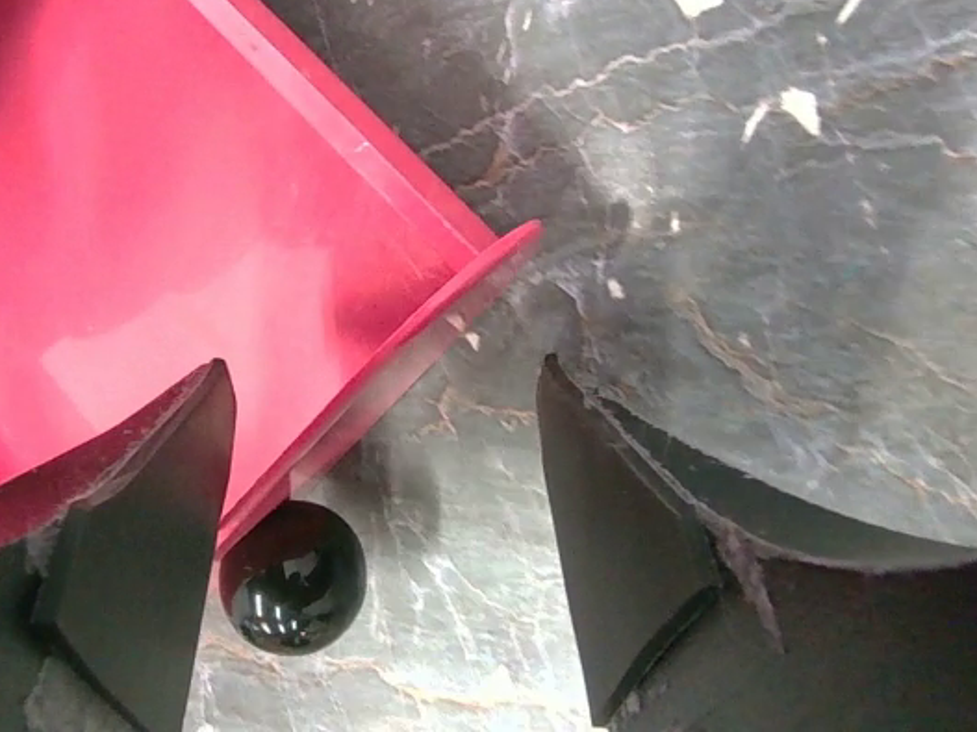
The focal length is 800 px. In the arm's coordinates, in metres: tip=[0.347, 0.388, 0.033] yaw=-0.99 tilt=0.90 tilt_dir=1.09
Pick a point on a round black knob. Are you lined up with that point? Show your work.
Round black knob: at (295, 580)
Where the gripper would land, going straight down: (386, 379)
Offset right in the image ≈ -0.013 m
Offset up in the image ≈ -0.038 m
Image right, in the arm's axes = (cos(yaw), sin(yaw)) = (cos(-0.99), sin(-0.99)) = (0.549, -0.836)
Image up, in the arm's axes = (-sin(yaw), cos(yaw)) = (0.836, 0.549)
Move = offset right · image right + offset up · image up = -0.013 · (0.549, -0.836) + (-0.038) · (0.836, 0.549) = (-0.039, -0.010) m
Goal = tip + move = (0.347, 0.388) + (-0.039, -0.010) = (0.308, 0.378) m
Distance to move = √((-0.039)² + (-0.010)²) = 0.040 m
Lined up (within 0.02 m)? 0.040 ≥ 0.02, so no
